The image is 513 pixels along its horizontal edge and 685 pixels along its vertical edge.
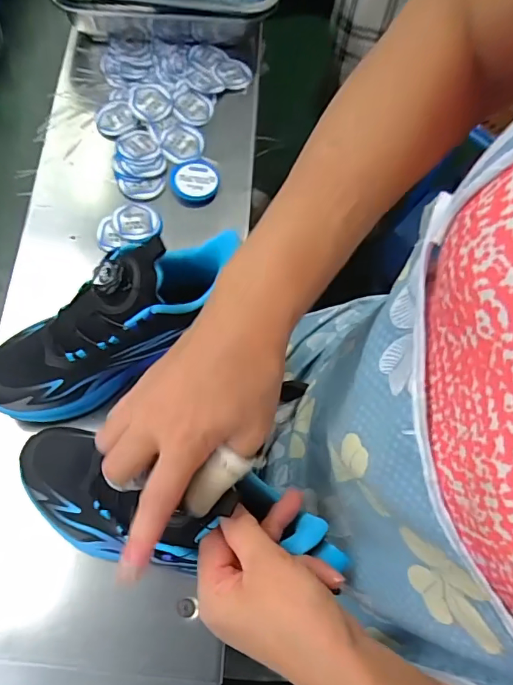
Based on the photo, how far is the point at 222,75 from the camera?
2.038ft

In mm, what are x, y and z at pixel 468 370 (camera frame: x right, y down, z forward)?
(76, 15, 185)

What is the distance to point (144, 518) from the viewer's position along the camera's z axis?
215 mm

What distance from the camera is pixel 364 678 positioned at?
188 mm

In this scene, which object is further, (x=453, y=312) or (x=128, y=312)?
(x=128, y=312)

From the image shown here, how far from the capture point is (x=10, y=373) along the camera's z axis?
0.346m

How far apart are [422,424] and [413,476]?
0.98 inches

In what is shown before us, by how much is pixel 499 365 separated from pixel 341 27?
920 millimetres

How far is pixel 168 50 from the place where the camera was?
24.63 inches

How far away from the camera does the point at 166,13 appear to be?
0.594 m

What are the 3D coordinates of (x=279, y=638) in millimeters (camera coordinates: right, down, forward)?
(12, 147, 200)

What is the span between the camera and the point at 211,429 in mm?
232

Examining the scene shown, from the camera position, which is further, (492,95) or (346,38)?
(346,38)

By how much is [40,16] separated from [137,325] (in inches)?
20.86

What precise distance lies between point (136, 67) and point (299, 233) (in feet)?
1.539

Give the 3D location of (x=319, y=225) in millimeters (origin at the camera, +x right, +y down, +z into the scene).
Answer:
(28, -53, 260)

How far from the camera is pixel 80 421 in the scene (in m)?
0.387

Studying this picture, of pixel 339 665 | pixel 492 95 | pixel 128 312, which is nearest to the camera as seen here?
pixel 339 665

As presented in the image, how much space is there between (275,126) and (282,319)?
1.157 meters

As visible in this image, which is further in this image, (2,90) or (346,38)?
(346,38)

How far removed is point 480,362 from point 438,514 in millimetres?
65

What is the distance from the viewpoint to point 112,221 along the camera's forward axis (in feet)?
1.628

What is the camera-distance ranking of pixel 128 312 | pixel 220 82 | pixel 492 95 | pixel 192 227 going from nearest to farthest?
pixel 492 95 < pixel 128 312 < pixel 192 227 < pixel 220 82
